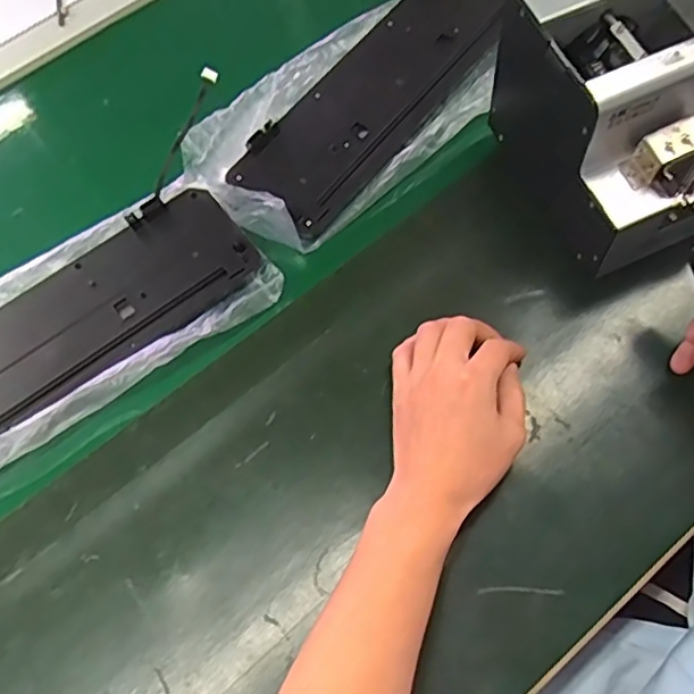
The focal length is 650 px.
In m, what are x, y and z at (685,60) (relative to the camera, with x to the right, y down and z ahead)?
(0.230, -0.194, 0.433)

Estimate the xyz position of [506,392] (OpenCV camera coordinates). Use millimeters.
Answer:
(114, 33, 454)

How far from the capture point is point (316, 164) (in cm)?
59.4

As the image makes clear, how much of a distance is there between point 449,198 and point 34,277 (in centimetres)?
37.0

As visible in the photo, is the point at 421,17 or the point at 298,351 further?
the point at 421,17

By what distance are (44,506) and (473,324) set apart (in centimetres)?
34.7

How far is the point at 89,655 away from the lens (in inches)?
17.85

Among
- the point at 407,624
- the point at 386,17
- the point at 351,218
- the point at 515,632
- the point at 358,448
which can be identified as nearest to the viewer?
the point at 407,624

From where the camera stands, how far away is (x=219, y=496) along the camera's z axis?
19.13 inches

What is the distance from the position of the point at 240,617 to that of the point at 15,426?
22.2 centimetres

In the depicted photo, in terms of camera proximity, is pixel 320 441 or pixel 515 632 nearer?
pixel 515 632

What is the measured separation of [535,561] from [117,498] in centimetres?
31.2

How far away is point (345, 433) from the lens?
498 millimetres

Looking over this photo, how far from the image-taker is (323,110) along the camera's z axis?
0.619 m

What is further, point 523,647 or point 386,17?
point 386,17

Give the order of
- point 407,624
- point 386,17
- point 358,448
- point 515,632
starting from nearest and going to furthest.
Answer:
point 407,624 < point 515,632 < point 358,448 < point 386,17

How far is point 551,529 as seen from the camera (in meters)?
0.456

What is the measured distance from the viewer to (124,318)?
0.546 m

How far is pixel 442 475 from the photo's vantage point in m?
0.420

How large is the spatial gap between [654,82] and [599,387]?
8.64 inches

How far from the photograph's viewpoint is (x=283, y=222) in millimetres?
555

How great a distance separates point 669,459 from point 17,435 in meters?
0.484

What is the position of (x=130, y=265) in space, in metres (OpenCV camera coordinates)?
(-0.181, -0.068, 0.566)
